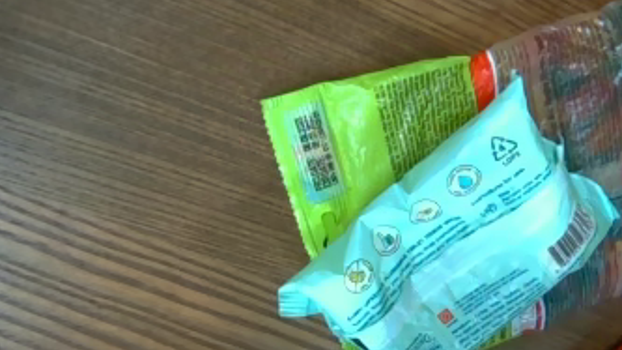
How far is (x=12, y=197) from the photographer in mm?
230

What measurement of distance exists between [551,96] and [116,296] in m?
0.192

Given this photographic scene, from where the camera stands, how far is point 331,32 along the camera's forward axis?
9.38 inches

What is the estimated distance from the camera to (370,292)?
226mm

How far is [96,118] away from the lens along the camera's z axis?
0.229 metres

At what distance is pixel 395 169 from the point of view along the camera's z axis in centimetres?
24.2

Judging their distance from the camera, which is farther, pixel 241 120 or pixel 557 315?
pixel 557 315

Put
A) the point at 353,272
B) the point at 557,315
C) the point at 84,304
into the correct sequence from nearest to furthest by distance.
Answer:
the point at 353,272, the point at 84,304, the point at 557,315

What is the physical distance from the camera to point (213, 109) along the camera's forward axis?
0.236 metres

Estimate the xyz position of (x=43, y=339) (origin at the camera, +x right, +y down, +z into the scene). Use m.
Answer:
(-0.110, 0.068, 0.245)

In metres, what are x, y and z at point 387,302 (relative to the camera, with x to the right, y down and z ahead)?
(0.029, 0.048, 0.230)

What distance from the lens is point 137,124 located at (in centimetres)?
23.2

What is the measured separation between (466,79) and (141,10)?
4.89 inches

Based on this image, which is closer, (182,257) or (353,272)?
(353,272)

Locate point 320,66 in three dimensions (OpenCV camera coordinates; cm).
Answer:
(0.4, -4.2, 24.0)

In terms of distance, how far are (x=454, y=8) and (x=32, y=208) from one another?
0.603 ft

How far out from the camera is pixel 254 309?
0.260 meters

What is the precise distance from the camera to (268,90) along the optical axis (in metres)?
0.239

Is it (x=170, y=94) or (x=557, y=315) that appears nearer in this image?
(x=170, y=94)

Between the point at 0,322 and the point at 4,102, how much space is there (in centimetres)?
9.0

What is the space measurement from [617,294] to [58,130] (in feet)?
0.808

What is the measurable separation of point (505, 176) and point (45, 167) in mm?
171

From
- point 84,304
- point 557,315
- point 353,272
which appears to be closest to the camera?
point 353,272
